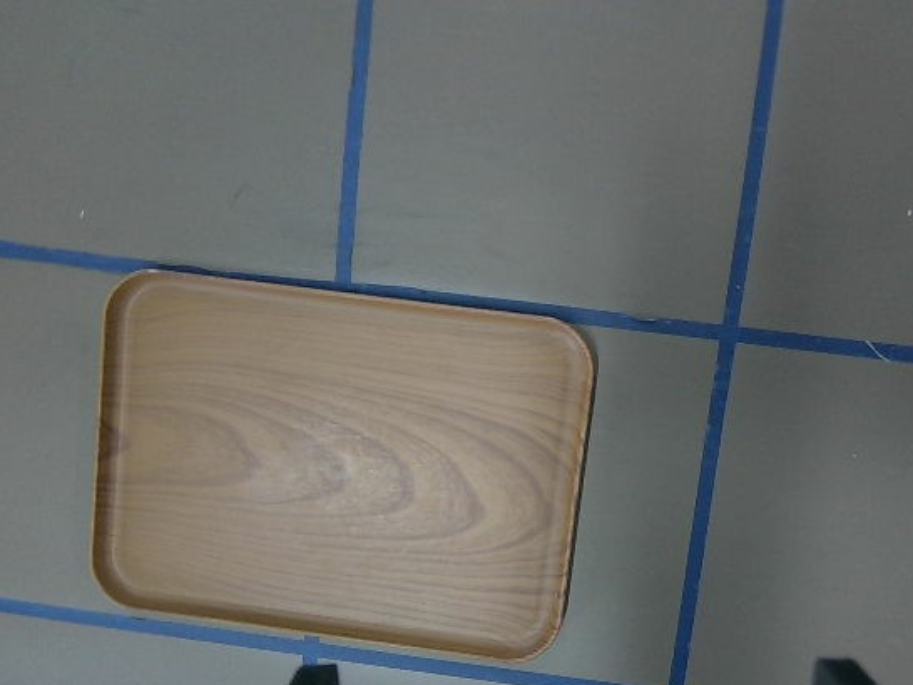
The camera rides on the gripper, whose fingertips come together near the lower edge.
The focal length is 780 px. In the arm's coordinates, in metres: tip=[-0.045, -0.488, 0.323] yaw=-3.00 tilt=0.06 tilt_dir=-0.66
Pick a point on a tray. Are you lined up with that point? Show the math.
Tray: pixel (330, 463)
Where the gripper would land: (557, 457)
Gap right in the picture ≈ -0.146 m
Gap up in the picture ≈ -0.001 m
Picture right, in the arm's axes = (cos(yaw), sin(yaw)) = (cos(-3.00), sin(-3.00)) = (-0.990, -0.141)
Picture up, in the arm's axes = (-sin(yaw), cos(yaw)) = (0.141, -0.990)
Move = gap right × picture right + gap up × picture up = -0.146 × (-0.990, -0.141) + (-0.001) × (0.141, -0.990) = (0.144, 0.022) m
Target = tip + move = (-0.045, -0.488) + (0.144, 0.022) = (0.099, -0.466) m
Distance to move = √(0.144² + 0.022²) = 0.146 m
Lined up (within 0.02 m)? 0.146 ≥ 0.02, so no
